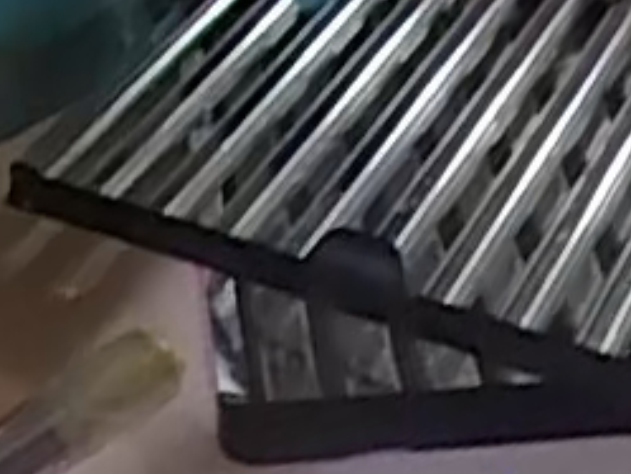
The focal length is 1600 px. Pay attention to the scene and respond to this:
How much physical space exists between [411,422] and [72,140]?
0.209 meters

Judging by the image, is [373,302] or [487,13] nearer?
[373,302]

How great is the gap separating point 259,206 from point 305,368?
0.265 feet

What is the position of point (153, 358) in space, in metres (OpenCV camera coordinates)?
(-0.052, 0.039, 0.510)

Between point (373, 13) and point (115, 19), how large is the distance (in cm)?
13.5

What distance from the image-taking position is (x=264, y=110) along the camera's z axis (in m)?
0.733

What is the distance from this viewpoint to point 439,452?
618 mm

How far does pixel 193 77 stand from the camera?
0.748 m

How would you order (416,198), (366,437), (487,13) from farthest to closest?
(487,13) > (416,198) > (366,437)

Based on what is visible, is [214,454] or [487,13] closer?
[214,454]

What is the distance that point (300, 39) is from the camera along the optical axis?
2.549 ft

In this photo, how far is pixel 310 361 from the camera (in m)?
0.634

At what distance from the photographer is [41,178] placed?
0.677m

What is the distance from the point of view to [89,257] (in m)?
0.685

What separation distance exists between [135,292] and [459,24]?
22.8 cm

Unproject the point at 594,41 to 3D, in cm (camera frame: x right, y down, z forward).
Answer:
(13.6, -9.5, 78.2)

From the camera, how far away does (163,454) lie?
2.027 ft

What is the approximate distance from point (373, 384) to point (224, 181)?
11.3cm

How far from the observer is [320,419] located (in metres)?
0.612

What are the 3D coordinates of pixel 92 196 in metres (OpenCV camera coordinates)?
(-0.095, -0.017, 0.678)

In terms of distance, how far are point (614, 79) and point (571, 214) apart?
0.106 metres

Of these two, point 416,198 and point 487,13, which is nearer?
point 416,198

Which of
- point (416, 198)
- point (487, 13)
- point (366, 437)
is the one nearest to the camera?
point (366, 437)
